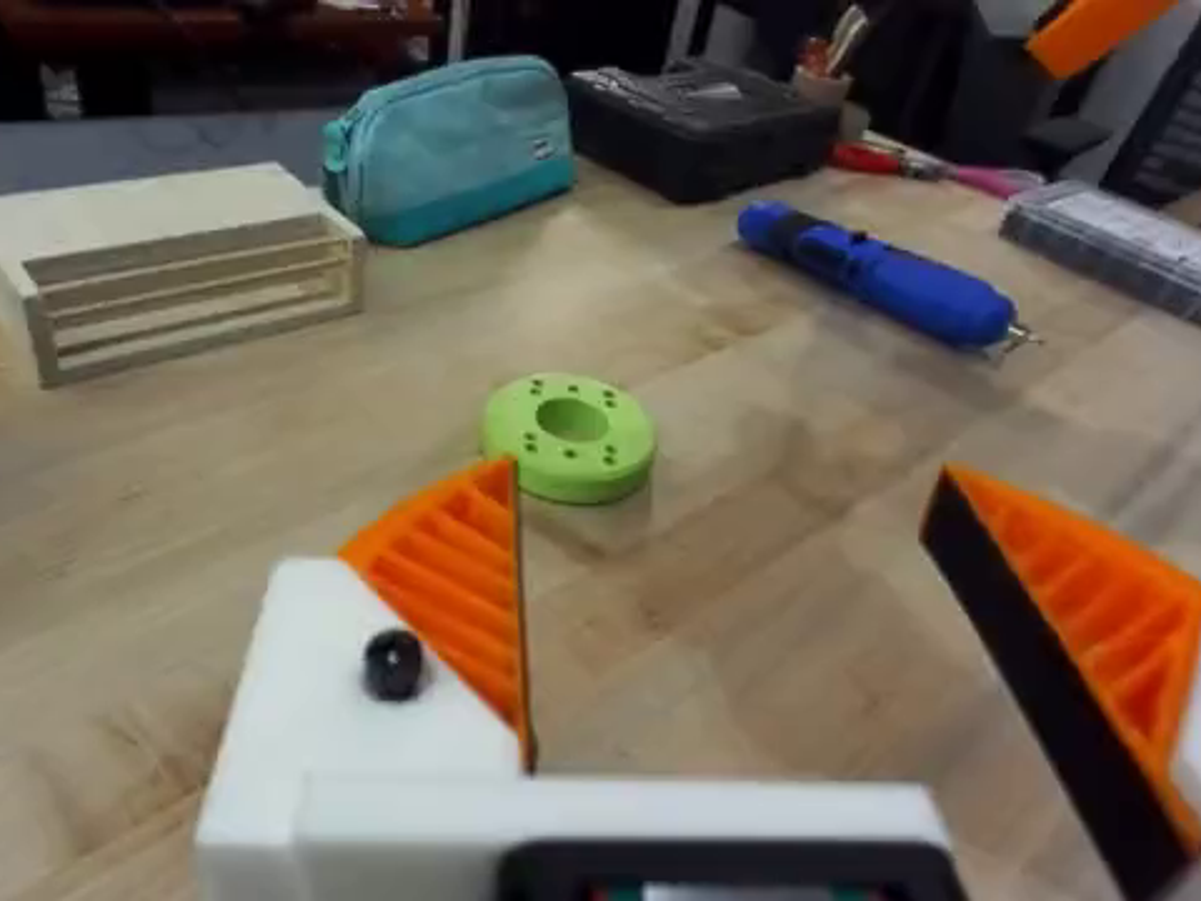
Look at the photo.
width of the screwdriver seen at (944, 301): 4.2 cm
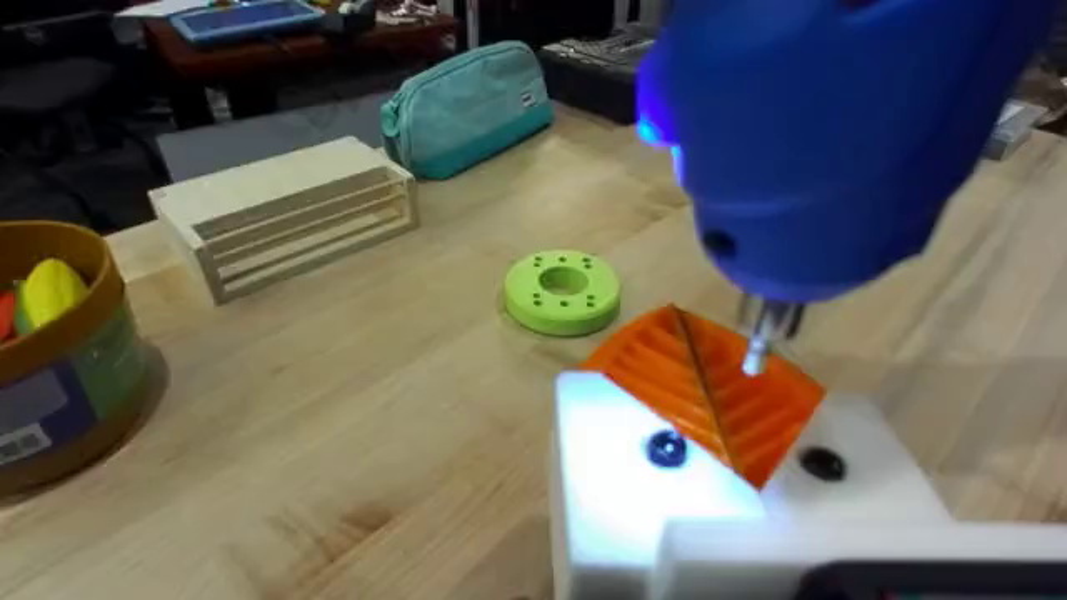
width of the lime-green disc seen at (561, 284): 8.5 cm
